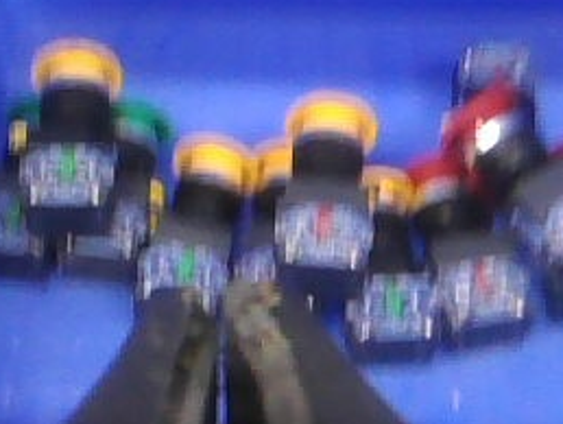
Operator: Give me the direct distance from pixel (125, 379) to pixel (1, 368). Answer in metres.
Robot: Looks like 0.335 metres.
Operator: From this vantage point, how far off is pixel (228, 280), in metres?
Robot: The camera is 0.425 metres from pixel (228, 280).
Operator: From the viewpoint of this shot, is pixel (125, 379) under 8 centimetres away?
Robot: Nope.
